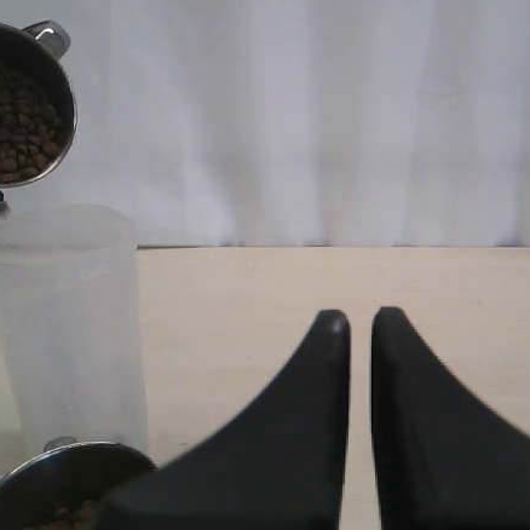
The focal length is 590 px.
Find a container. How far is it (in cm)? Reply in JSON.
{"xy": [56, 269], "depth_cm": 30.1}
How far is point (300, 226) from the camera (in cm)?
73.7
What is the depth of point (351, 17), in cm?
63.0
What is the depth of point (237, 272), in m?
0.673
